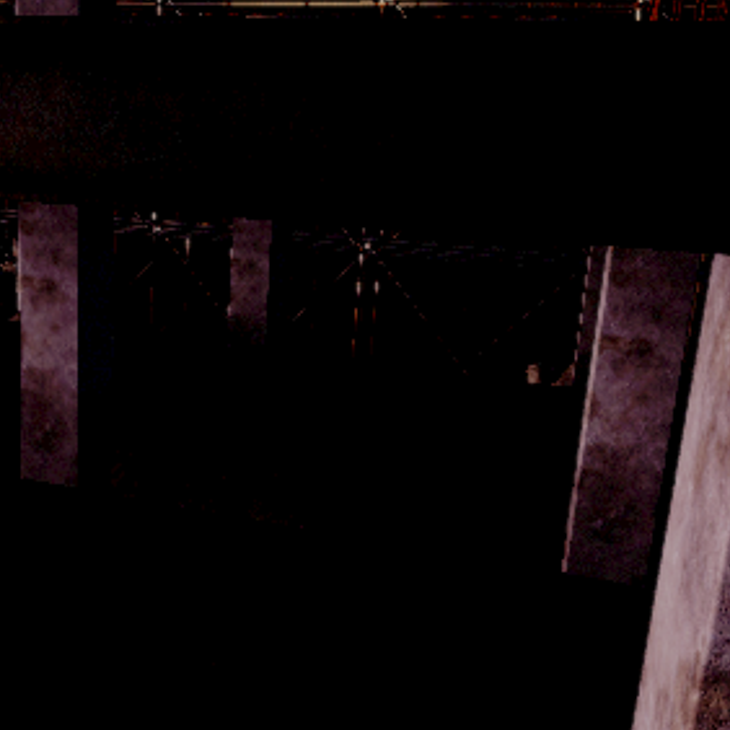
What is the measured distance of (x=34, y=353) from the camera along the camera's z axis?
7.43 metres

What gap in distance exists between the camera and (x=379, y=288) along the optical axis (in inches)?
635

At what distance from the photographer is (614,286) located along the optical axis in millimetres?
6219

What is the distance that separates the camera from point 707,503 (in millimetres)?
1626

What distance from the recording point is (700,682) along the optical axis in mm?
1488

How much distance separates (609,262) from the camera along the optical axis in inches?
245
